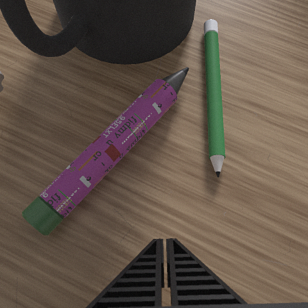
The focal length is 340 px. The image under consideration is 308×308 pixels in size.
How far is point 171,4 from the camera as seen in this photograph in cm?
16.7

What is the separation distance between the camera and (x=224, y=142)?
0.563ft

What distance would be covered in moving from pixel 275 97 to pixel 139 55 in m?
0.081

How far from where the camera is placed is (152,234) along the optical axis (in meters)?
0.160

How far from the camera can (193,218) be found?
0.163 meters

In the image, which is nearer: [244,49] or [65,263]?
[65,263]

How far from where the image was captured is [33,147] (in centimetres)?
17.7

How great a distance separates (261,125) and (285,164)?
0.025m

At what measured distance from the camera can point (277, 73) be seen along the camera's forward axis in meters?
0.195

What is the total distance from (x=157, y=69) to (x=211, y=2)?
0.063 meters

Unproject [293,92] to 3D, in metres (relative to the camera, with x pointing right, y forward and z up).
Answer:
(0.079, 0.191, 0.035)

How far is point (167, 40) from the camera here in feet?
0.623

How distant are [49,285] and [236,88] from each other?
14.0cm

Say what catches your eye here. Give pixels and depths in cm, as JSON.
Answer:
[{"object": "marker", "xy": [103, 154], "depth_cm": 15.9}, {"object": "pen", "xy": [214, 96], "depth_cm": 18.0}]

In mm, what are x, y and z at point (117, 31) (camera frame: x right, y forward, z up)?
(-18, 173, 63)

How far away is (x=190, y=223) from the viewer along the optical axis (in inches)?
6.38

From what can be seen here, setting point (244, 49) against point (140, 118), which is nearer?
point (140, 118)
